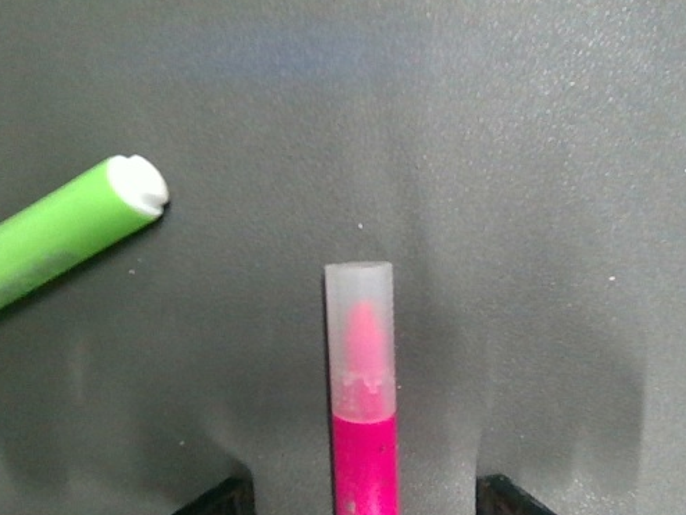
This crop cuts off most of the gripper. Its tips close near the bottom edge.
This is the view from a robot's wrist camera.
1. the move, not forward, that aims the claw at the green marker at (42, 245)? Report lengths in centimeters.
6.9 cm left, then 7.8 cm up
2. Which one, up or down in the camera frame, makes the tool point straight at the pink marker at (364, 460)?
up
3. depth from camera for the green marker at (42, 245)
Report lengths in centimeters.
11.6 cm
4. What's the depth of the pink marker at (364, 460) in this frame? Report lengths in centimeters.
12.6 cm
